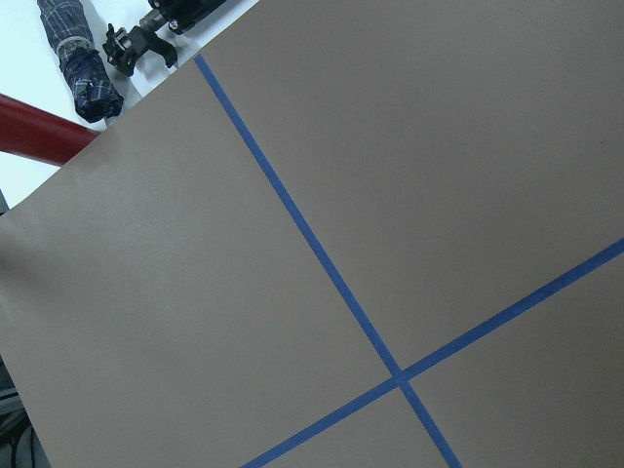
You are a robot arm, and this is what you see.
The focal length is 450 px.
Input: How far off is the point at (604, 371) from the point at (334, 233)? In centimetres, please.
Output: 25.8 centimetres
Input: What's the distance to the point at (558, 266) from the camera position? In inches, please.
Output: Close to 15.3 inches.
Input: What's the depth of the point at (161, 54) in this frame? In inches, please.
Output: Depth: 23.3 inches.
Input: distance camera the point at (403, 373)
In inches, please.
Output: It's about 16.4 inches away.
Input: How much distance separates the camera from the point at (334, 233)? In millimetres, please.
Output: Maybe 444 millimetres.
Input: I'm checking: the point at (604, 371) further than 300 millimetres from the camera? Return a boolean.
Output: True
